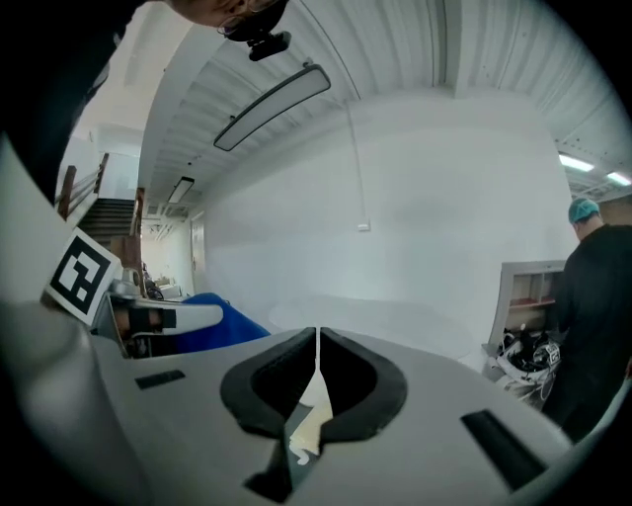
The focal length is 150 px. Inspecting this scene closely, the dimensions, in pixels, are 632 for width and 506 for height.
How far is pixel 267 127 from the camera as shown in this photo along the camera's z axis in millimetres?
1361

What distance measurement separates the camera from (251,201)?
5.678 feet

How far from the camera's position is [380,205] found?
101.6 cm

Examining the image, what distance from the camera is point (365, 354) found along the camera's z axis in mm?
68

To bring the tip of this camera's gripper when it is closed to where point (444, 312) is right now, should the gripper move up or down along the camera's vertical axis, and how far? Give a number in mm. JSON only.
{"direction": "down", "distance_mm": 357}

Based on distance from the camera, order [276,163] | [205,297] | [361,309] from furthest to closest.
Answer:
1. [276,163]
2. [361,309]
3. [205,297]

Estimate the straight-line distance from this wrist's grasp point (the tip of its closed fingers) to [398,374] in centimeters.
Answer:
7.1

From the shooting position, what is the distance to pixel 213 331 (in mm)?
137

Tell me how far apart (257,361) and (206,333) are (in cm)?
12.3

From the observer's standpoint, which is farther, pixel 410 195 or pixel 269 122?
pixel 269 122

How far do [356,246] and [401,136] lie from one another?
0.94 meters

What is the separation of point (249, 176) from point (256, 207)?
1.650 feet

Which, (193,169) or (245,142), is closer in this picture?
(245,142)

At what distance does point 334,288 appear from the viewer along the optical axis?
1.22 m

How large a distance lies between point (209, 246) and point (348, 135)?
2.75 meters

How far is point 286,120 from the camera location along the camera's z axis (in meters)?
1.28

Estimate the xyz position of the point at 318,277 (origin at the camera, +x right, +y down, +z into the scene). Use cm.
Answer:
(1.0, 20.7, 129.0)

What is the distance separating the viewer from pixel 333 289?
4.013ft

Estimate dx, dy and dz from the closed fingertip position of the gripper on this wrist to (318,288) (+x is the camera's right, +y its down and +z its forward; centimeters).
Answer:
(1.7, 25.2, 118.7)

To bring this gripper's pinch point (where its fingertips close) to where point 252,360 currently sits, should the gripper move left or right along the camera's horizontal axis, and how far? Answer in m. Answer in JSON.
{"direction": "left", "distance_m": 0.025}

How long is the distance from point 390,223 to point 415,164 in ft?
1.58

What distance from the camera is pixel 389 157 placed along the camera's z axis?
0.95 m

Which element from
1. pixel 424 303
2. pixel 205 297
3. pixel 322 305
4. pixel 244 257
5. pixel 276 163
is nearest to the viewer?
pixel 205 297

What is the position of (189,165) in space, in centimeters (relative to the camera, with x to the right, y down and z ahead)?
(-200.3, -137.6, 170.3)

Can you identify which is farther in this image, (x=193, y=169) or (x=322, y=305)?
(x=193, y=169)

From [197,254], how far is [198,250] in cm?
11.1

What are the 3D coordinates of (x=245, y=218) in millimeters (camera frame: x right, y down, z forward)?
(-928, -447, 1794)
